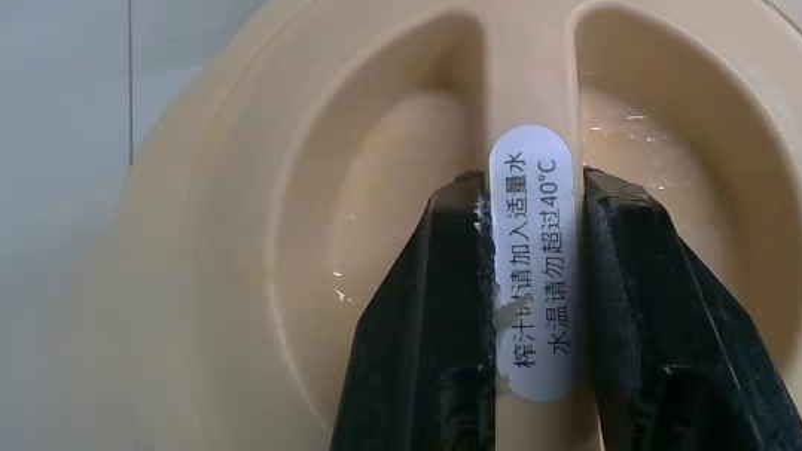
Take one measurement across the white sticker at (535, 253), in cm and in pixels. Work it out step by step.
Actual span ≈ 4.1 cm
Edges: (529, 125), (542, 400)
Apparent span = √((542 - 529)² + (400 - 125)²) = 275 px
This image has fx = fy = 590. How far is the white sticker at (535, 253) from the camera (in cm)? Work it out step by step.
Depth = focal length × actual span / apparent span = 590 × 4.1 / 275 = 8.8 cm
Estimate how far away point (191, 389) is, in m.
0.090
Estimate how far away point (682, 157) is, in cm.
11.3
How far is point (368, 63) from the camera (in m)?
0.106
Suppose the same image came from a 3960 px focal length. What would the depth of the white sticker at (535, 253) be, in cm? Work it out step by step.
Depth = focal length × actual span / apparent span = 3960 × 4.1 / 275 = 59.0 cm
